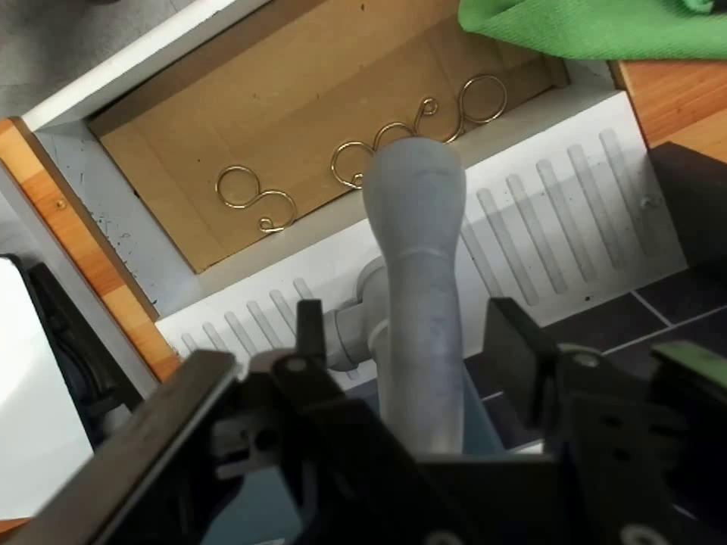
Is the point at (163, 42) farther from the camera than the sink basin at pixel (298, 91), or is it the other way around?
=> sink basin at pixel (298, 91)
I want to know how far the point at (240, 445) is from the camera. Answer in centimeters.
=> 11.4
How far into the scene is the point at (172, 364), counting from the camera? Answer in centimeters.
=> 40.5
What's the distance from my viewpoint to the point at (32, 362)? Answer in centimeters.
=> 35.6
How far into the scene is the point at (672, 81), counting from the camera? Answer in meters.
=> 0.328
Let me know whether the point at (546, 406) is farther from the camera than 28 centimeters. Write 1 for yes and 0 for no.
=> 0
